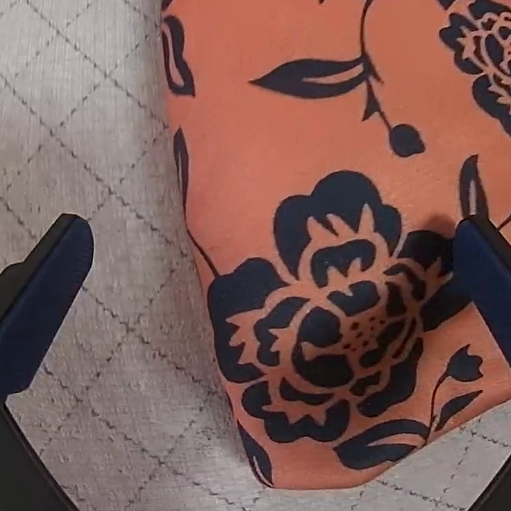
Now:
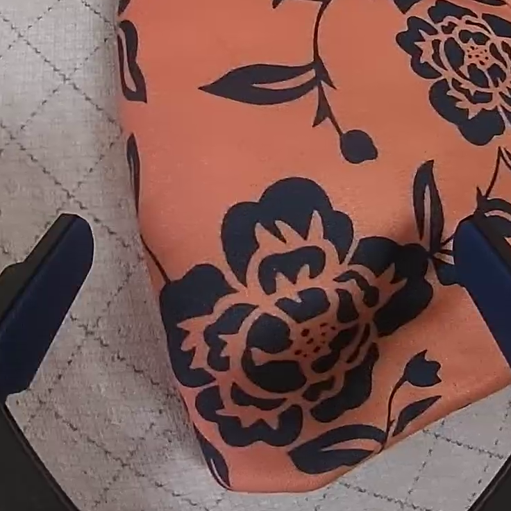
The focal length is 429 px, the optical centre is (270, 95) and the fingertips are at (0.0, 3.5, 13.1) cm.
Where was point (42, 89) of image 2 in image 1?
[81, 86]
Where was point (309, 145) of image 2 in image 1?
[358, 139]
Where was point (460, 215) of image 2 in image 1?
[504, 210]
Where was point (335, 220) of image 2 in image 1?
[385, 213]
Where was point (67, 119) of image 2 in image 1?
[108, 115]
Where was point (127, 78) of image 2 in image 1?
[173, 73]
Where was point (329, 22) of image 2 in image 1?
[374, 18]
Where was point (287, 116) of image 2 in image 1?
[337, 110]
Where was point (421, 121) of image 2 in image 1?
[465, 116]
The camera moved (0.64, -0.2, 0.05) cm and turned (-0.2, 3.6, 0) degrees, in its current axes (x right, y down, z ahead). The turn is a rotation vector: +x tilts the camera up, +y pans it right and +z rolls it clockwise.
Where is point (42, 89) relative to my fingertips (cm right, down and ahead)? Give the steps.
Same point in image 1: (81, 86)
Lens distortion: too large to triangulate
Estimated depth ≈ 15.7 cm
Right of the camera ≈ -9.3 cm
Down from the camera ≈ -0.2 cm
From the fingertips = (right, down, depth) - fingertips = (-9.3, -0.2, 15.7) - (0.0, 3.5, 13.1) = (-9.3, -3.7, 2.6) cm
Between the fingers? no
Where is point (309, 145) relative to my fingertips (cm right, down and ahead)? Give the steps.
Same point in image 1: (358, 139)
Lens distortion: too large to triangulate
Estimated depth ≈ 11.7 cm
Right of the camera = (x - centre x) · depth / focal length = (309 - 270) · 11.7 / 429 = 1.1 cm
Down from the camera = (y - centre y) · depth / focal length = (145 - 95) · 11.7 / 429 = 1.4 cm
From the fingertips = (right, down, depth) - fingertips = (1.1, 1.4, 11.7) - (0.0, 3.5, 13.1) = (1.1, -2.1, -1.4) cm
Between the fingers? no
